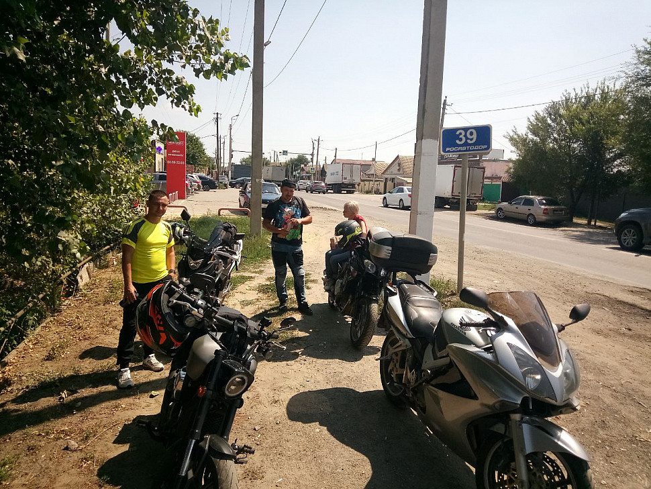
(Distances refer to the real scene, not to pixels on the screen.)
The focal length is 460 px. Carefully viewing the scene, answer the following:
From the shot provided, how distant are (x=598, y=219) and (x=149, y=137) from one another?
29298 mm

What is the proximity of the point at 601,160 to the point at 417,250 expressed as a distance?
979 inches

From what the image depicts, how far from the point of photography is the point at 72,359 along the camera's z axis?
518 cm

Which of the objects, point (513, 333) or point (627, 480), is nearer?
point (513, 333)

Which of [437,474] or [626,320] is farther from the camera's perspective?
[626,320]

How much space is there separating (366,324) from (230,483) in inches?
119

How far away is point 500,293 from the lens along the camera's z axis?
10.3 ft

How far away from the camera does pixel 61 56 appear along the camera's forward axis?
3605mm

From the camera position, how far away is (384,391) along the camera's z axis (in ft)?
14.2

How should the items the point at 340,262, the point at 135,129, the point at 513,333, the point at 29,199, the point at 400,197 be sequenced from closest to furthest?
the point at 513,333
the point at 29,199
the point at 135,129
the point at 340,262
the point at 400,197

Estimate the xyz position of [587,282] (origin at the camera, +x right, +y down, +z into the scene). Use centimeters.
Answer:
(525, 76, 920)

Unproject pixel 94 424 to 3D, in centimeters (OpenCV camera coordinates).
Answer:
(-193, 151, 385)

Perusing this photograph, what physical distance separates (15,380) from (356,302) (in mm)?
3657

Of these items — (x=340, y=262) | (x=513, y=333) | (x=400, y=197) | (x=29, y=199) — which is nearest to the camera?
(x=513, y=333)

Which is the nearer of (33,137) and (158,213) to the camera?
(33,137)

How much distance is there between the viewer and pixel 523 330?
2.80 meters

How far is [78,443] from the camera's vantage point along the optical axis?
142 inches

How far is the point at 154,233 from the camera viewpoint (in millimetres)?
4695

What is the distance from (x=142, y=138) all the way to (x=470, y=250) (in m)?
10.6

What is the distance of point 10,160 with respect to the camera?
3.40 meters

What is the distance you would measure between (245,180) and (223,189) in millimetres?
5992

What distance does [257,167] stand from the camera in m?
13.9

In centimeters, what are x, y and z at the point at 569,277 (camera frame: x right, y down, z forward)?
(510, 69, 960)
